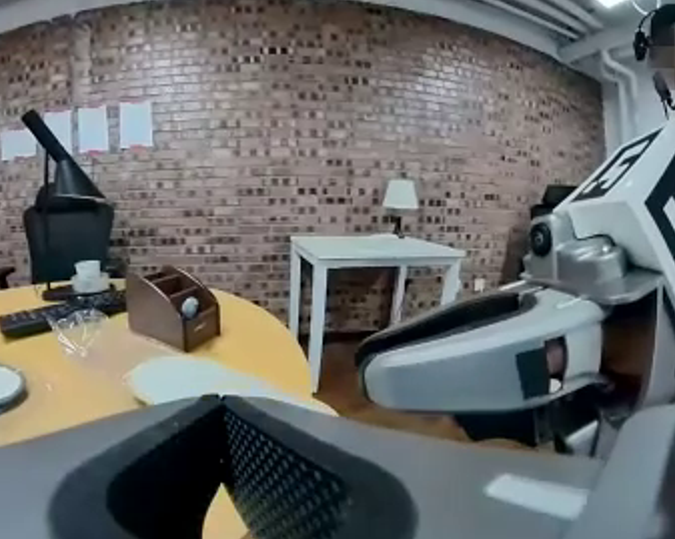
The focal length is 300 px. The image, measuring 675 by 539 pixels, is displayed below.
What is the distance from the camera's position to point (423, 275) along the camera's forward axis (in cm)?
236.0

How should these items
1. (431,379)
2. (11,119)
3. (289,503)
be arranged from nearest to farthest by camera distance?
(289,503)
(431,379)
(11,119)

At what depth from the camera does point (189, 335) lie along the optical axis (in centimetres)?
45.1

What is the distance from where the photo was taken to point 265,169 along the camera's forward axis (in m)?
1.78

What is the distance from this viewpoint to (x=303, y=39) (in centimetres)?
169.5

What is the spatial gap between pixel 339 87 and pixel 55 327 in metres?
2.04

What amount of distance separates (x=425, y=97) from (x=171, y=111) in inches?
69.11

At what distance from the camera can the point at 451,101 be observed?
2.16m

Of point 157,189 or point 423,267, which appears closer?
point 157,189

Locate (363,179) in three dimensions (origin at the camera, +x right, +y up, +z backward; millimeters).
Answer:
(189, 589, -2029)

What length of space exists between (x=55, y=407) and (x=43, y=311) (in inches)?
13.15

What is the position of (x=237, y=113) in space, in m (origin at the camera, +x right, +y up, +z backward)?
(-0.558, 0.974, -1.648)

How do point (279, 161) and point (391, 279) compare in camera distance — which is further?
point (391, 279)

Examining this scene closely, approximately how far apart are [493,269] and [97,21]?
3474 mm

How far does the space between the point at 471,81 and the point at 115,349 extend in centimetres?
279.7

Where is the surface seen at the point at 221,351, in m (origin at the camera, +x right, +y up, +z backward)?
(-0.188, -0.144, -0.477)

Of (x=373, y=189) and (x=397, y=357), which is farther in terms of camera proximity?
(x=373, y=189)

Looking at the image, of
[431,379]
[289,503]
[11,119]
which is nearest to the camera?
[289,503]

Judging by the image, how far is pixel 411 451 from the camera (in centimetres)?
7.1

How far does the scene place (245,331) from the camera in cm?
56.8

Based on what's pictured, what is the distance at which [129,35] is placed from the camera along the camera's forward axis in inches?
49.83

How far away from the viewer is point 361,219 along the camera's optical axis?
6.830ft

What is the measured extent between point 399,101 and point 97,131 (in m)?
2.04
